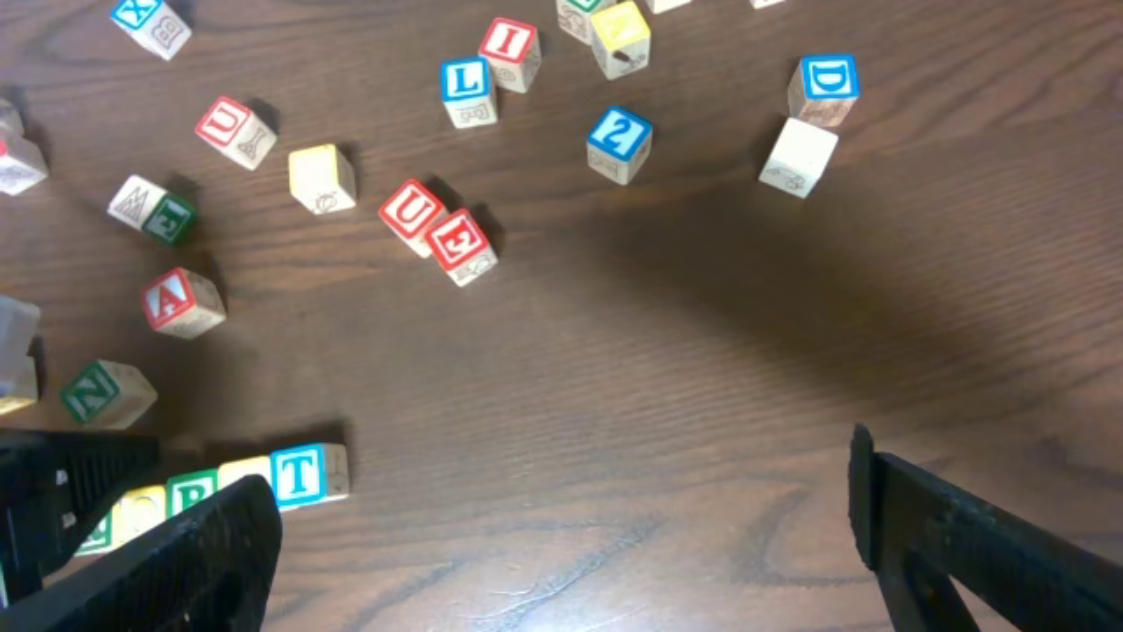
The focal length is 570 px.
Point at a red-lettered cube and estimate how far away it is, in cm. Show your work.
Pixel: (458, 243)
Endpoints: (442, 220), (479, 275)
Span in the image = √((479 - 442)² + (275 - 220)²) = 66 px
Real span ≈ 3.9 cm
Distance = focal length × real span / span in the image = 570 × 3.9 / 66 = 33.7 cm
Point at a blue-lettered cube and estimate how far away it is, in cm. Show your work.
Pixel: (309, 466)
Endpoints: (305, 447), (316, 503)
Span in the image = √((316 - 305)² + (503 - 447)²) = 57 px
Real span ≈ 3.1 cm
Distance = focal length × real span / span in the image = 570 × 3.1 / 57 = 31.0 cm
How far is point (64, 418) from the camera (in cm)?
35.6
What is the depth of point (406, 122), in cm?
39.1
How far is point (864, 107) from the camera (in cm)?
36.3
